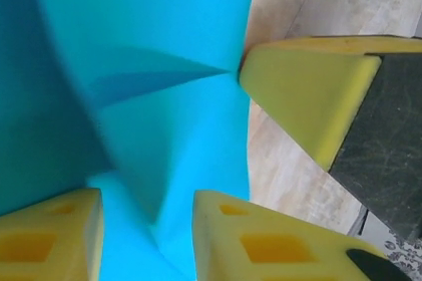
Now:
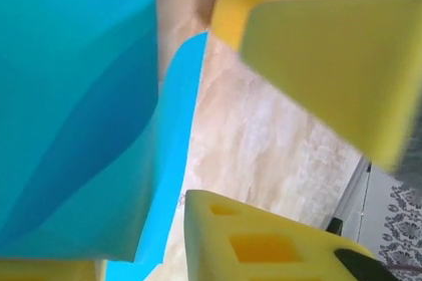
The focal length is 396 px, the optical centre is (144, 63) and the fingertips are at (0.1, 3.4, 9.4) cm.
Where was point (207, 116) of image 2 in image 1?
[254, 151]
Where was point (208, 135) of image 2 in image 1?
[251, 168]
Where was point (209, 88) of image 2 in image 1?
[261, 126]
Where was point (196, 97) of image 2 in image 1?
[248, 130]
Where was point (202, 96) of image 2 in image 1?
[253, 133]
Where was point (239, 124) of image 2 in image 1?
[274, 164]
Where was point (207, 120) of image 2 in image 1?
[253, 155]
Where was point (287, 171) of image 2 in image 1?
[300, 214]
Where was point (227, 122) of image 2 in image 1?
[266, 160]
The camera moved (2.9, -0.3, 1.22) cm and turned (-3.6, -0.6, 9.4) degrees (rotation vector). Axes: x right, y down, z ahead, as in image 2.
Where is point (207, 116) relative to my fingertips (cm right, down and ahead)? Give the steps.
Same point in image 1: (254, 151)
Lens distortion: small
With the camera's turn undone = (254, 151) rotated by (3.6, 0.6, -9.4) degrees = (268, 106)
Disparity in x = 268 - 207 = 61 px
Pixels from centre = 268 - 144 = 124 px
Depth = (focal length * move right - pixels from centre * move ahead) / disparity = (396 * 2.9 - 124 * 1.22) / 61 = (1148.4 - 151.28) / 61 = 997.12 / 61 = 16.3 cm
Right of the camera = (x - centre x) * depth / focal length = (207 - 144) * 16.3 / 396 = 2.6 cm
Down from the camera = (y - centre y) * depth / focal length = (116 - 63) * 16.3 / 396 = 2.2 cm
Offset = (right, down, depth) - fingertips = (2.6, 2.2, 16.3) - (0.1, 3.4, 9.4) = (2.5, -1.2, 6.9) cm
Between the fingers? no
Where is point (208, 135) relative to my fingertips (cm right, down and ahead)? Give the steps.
Same point in image 1: (251, 168)
Lens distortion: small
With the camera's turn undone = (251, 168) rotated by (3.6, 0.6, -9.4) degrees = (268, 123)
Disparity in x = 268 - 208 = 60 px
Pixels from centre = 268 - 144 = 124 px
Depth = (focal length * move right - pixels from centre * move ahead) / disparity = (396 * 2.9 - 124 * 1.22) / 60 = (1148.4 - 151.28) / 60 = 997.12 / 60 = 16.6 cm
Right of the camera = (x - centre x) * depth / focal length = (208 - 144) * 16.6 / 396 = 2.7 cm
Down from the camera = (y - centre y) * depth / focal length = (135 - 63) * 16.6 / 396 = 3.0 cm
Offset = (right, down, depth) - fingertips = (2.7, 3.0, 16.6) - (0.1, 3.4, 9.4) = (2.6, -0.4, 7.2) cm
Between the fingers? no
